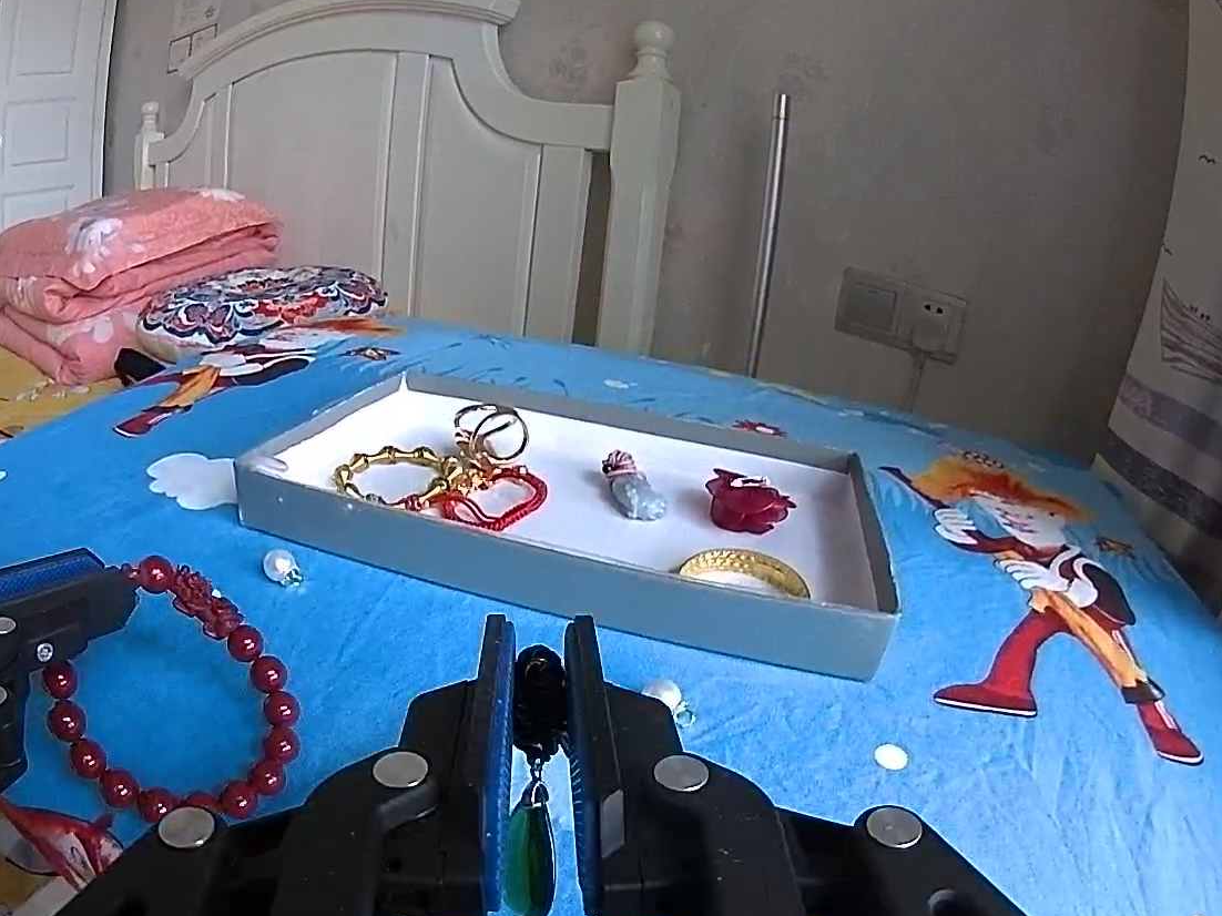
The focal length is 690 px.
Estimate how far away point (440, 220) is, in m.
1.084
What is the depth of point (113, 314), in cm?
100.3
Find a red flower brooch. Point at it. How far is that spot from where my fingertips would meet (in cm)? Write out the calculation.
Where the fingertips would meet: pixel (541, 661), depth ≈ 12.9 cm
Red flower brooch: pixel (743, 502), depth ≈ 32.5 cm
Forward = object depth - fingertip depth = 32.5 - 12.9 = 19.6 cm
Right of the fingertips ≈ 10.0 cm
Down from the fingertips ≈ -2.2 cm
Distance = √(forward² + right² + down²) = √(19.6² + 10.0² + (-2.2)²) = 22.1 cm
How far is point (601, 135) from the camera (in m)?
0.884
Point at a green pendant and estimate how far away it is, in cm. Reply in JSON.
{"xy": [528, 893], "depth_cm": 9.1}
